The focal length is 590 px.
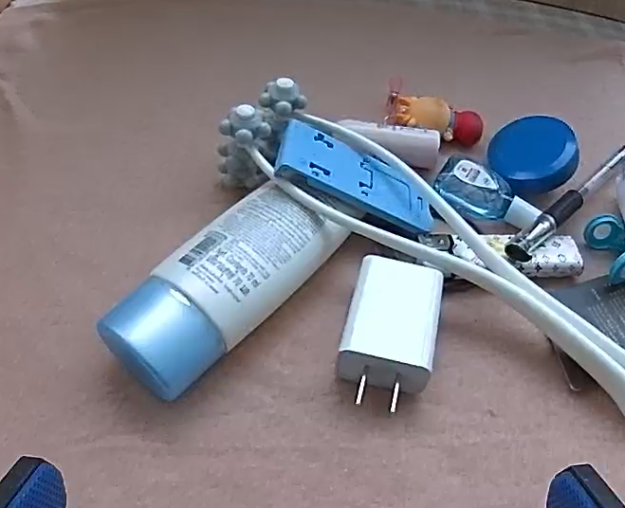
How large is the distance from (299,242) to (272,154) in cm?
5.1

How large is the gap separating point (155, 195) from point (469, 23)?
27.7cm

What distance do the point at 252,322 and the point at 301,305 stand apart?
3.1 cm

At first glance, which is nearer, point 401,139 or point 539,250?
point 539,250

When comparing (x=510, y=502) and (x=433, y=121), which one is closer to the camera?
(x=510, y=502)

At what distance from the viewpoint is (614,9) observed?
446 mm

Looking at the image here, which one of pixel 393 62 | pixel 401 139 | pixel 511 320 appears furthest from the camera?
pixel 393 62

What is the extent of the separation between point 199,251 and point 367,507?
0.383 feet

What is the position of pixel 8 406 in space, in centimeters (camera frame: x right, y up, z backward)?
(-12.5, -6.1, -21.0)

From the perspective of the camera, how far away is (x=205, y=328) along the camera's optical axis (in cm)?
21.1

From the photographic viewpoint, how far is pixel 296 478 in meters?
0.201

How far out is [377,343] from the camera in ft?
0.693

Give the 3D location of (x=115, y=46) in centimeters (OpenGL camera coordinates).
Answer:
(-13.6, 14.5, -37.2)

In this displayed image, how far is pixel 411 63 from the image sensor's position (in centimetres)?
36.8

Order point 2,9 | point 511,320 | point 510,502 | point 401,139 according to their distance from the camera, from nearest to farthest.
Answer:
point 510,502
point 511,320
point 401,139
point 2,9

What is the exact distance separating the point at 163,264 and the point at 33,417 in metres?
0.082

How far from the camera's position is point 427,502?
196mm

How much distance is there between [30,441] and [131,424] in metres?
0.043

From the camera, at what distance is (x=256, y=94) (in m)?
0.337

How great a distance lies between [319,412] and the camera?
21.7cm

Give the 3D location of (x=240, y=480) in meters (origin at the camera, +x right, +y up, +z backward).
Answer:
(-0.026, -0.082, -0.199)

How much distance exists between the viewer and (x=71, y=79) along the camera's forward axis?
13.69 inches

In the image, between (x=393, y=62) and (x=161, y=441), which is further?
(x=393, y=62)
